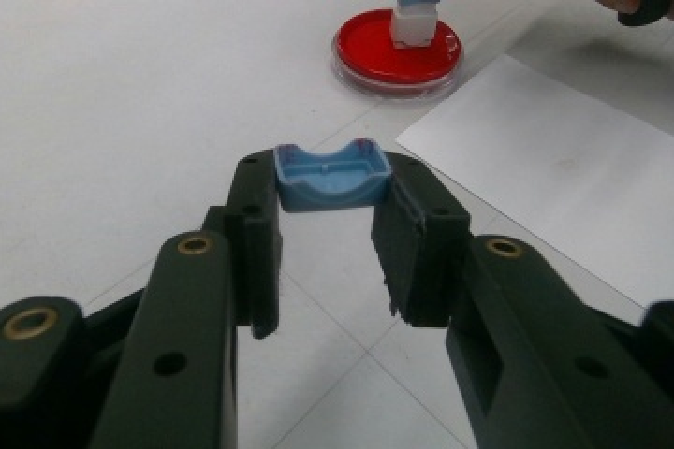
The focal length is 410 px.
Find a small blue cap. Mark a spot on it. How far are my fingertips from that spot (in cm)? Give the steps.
Where the fingertips would meet: pixel (317, 207), depth ≈ 10.8 cm
Small blue cap: pixel (330, 176), depth ≈ 8.6 cm
Ahead = object depth - fingertip depth = 8.6 - 10.8 = -2.2 cm
Right of the fingertips ≈ 0.2 cm
Down from the fingertips ≈ -0.5 cm
Total distance = √(ahead² + right² + down²) = √((-2.2)² + 0.2² + (-0.5)²) = 2.3 cm
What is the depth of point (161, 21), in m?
0.294
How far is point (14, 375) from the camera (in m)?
0.048
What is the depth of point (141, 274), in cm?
17.8
